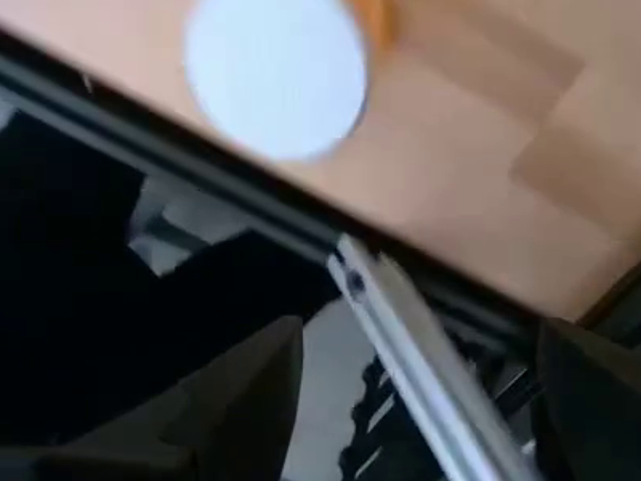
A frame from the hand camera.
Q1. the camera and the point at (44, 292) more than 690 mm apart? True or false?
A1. False.

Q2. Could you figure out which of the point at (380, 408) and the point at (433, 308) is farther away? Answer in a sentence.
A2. Between the point at (433, 308) and the point at (380, 408), the one that lies farther from the camera is the point at (380, 408).

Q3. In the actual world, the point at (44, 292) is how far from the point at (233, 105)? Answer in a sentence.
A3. Taking depth into account, the point at (44, 292) and the point at (233, 105) are 206 mm apart.

